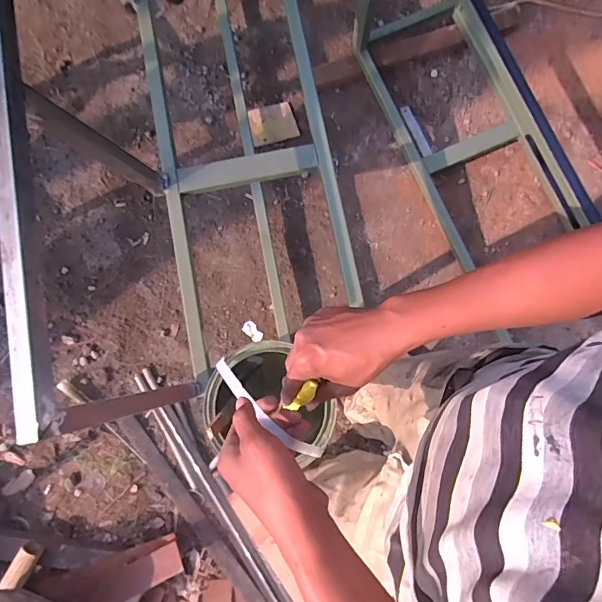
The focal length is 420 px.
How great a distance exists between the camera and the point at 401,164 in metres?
1.383

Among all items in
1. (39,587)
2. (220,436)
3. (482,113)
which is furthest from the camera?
(482,113)

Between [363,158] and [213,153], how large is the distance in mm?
501

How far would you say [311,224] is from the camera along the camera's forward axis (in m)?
1.389

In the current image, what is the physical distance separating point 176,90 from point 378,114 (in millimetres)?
693

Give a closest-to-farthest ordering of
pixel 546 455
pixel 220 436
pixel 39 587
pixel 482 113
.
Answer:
1. pixel 546 455
2. pixel 220 436
3. pixel 39 587
4. pixel 482 113

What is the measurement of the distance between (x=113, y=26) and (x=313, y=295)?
1176mm

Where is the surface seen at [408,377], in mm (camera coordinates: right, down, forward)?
(171, 122, 672)

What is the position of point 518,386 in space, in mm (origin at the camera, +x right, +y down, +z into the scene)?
(160, 63, 311)

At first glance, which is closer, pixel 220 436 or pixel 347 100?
pixel 220 436

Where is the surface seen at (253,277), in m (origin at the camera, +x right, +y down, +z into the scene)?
(-0.153, -0.075, 1.369)

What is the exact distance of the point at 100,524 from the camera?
4.136 feet

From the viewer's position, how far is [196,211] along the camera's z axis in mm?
1406

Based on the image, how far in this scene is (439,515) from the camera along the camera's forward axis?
329 mm

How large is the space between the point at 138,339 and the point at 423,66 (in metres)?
1.297

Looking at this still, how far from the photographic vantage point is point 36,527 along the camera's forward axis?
1.242 m

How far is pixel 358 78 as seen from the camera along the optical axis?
139.9cm

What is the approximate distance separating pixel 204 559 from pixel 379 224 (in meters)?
1.155

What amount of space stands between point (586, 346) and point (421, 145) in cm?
122.7

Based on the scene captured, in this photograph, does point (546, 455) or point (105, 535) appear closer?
point (546, 455)

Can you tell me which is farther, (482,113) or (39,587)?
(482,113)

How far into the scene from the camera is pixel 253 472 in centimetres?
34.6

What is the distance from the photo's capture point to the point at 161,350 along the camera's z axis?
4.393 feet
